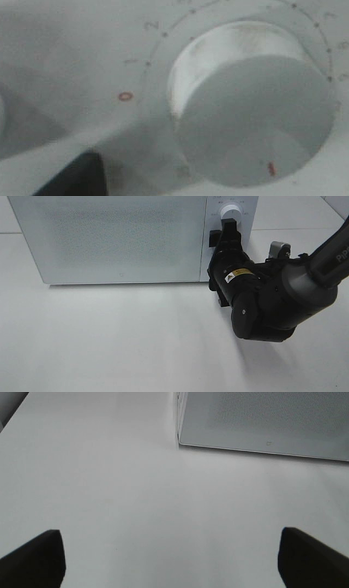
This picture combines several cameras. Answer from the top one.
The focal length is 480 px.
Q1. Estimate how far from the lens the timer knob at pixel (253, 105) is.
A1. 10.6 centimeters

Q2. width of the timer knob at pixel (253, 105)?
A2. 3.5 centimeters

